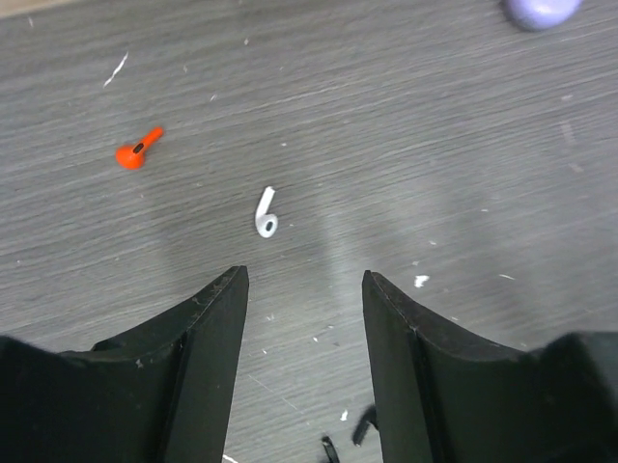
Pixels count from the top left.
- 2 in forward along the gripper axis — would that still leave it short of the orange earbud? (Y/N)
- Y.
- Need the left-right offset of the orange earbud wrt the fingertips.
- 4.2 in to the left.
